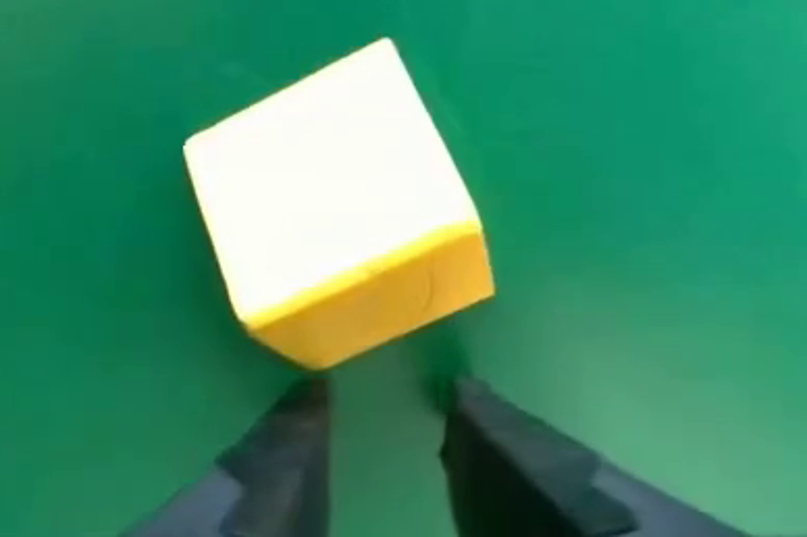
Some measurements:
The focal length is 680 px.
fingertips to the yellow block at column 337, row 207 (centimeters): 4.4
